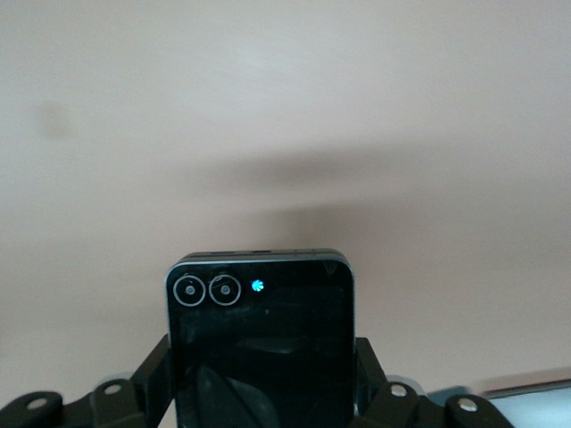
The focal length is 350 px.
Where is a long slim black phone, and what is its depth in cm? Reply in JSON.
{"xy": [262, 320], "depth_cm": 13.2}
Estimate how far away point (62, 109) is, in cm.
29.8
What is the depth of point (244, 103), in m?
0.295
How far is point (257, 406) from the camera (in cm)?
13.5
